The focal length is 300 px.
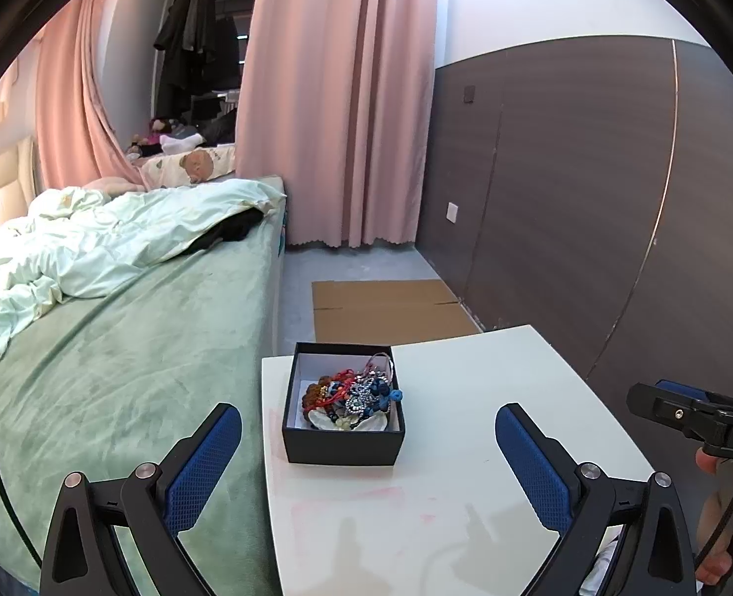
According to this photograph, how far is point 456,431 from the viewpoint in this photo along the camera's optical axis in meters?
0.302

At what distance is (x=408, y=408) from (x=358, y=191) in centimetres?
144.3

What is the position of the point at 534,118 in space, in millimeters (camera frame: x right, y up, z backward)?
(566, 622, -789)

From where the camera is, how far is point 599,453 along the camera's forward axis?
0.833ft

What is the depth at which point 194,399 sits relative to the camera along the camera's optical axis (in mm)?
301

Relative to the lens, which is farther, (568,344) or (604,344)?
(568,344)

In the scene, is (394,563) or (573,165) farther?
(573,165)

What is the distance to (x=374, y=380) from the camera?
302 millimetres

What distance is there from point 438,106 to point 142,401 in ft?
5.943

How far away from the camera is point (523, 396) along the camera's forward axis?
346 mm

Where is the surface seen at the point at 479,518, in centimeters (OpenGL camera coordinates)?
(10.5, -20.0, -21.0)

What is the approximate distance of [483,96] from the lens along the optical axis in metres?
1.036

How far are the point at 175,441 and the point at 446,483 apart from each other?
11.09 inches

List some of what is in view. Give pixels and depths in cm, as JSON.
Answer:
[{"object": "white bench", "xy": [463, 467], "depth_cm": 26.1}, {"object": "small black box", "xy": [342, 444], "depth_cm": 23.7}, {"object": "green bed", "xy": [117, 358], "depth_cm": 33.0}]

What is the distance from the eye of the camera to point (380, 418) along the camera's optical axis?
0.875 ft

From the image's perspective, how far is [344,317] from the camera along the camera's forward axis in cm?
124.0

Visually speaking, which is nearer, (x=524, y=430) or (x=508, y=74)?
(x=524, y=430)

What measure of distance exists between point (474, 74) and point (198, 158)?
1.504 metres
